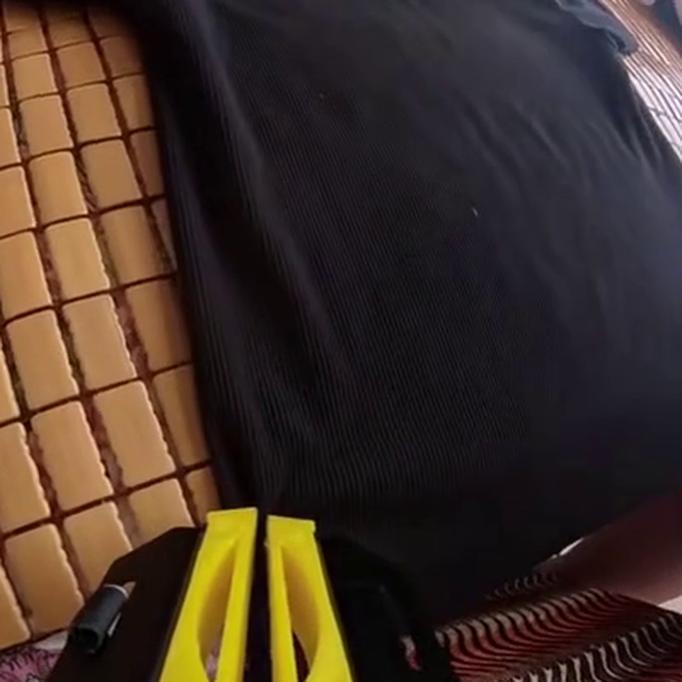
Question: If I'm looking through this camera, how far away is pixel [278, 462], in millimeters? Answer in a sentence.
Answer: Looking through the camera, pixel [278, 462] is about 201 millimeters away.

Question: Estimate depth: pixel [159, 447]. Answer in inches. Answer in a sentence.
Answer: The distance between the lens and pixel [159, 447] is 7.5 inches.

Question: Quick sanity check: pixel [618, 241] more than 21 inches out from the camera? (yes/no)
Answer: No.

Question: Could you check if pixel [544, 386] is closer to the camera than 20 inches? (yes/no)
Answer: Yes.

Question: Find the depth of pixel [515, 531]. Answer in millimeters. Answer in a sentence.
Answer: Along the camera's viewing axis, pixel [515, 531] is 260 millimeters out.

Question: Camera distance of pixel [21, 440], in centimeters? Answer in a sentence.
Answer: Pixel [21, 440] is at a depth of 17.2 centimeters.

